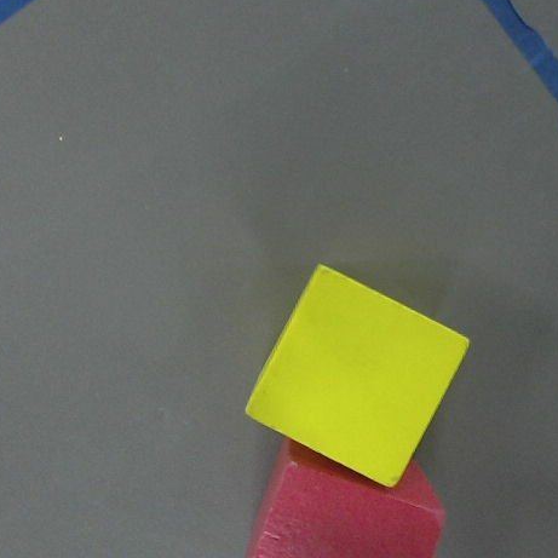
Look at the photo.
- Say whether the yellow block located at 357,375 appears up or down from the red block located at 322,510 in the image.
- up
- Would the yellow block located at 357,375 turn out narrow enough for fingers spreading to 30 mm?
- no
